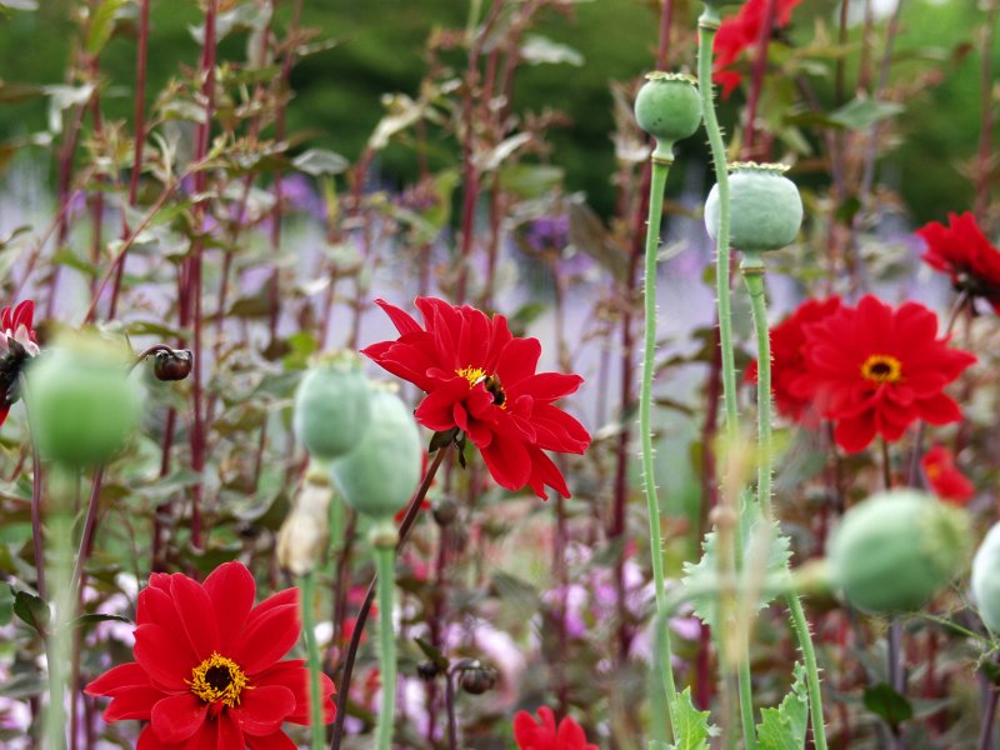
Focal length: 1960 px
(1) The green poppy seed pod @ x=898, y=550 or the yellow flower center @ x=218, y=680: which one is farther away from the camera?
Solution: the yellow flower center
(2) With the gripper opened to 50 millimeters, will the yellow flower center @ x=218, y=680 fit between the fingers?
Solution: yes
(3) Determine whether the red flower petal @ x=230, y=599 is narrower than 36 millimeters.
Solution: yes
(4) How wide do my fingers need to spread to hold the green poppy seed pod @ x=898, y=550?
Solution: 40 millimeters
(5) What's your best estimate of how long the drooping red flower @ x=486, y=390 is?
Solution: 115 millimeters
